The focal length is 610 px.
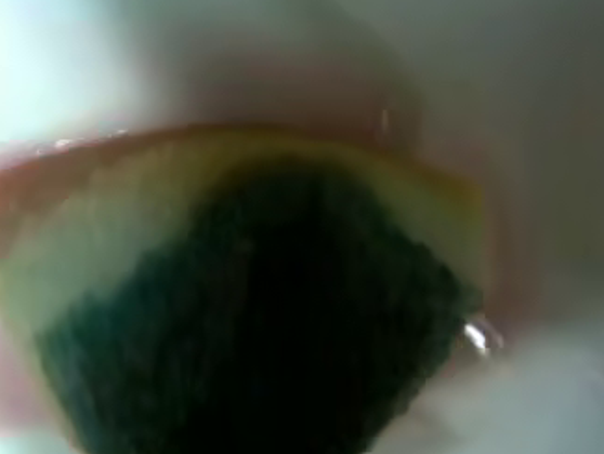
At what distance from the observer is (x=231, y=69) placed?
0.067 m

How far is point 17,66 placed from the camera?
0.059 m

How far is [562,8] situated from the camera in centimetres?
7.7

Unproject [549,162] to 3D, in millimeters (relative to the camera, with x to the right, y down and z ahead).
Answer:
(35, -9, 89)

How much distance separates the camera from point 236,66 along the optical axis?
0.067 meters

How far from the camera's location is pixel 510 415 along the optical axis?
0.119m

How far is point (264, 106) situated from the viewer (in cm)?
7.1

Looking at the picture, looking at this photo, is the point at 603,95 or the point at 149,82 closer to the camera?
the point at 149,82

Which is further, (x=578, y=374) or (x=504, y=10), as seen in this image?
(x=578, y=374)

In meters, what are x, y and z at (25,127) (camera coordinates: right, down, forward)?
(-0.030, -0.011, 0.062)

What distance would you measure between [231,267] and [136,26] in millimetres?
29

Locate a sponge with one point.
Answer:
(227, 293)

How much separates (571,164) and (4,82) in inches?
3.00

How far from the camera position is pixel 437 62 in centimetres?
7.5

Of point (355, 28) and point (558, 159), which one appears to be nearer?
point (355, 28)

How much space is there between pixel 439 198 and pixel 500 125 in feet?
0.041

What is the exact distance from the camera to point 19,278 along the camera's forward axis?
0.072 meters

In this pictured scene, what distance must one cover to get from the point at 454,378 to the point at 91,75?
0.260 ft
